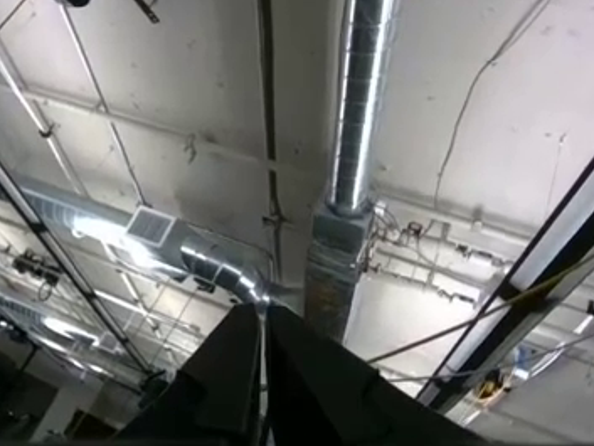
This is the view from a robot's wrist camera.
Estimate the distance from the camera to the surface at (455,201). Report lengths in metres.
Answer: 2.73 m
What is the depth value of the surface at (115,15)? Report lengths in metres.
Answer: 2.38 m
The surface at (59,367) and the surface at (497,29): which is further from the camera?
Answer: the surface at (59,367)
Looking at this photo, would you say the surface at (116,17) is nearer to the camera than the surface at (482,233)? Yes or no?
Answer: yes
